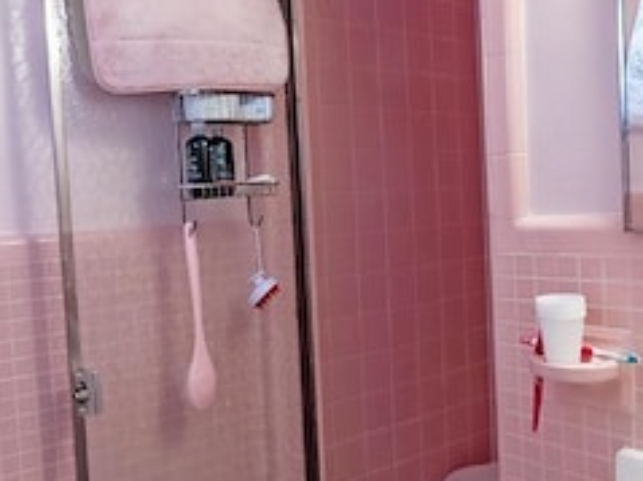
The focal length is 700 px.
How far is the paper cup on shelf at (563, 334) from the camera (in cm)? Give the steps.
Edge pixels: (560, 292), (560, 367)
True size ≈ 10.6 cm
Size in the image = 367 - 292 = 75 px
Depth = focal length · true size / size in the image = 700 · 10.6 / 75 = 98.9 cm
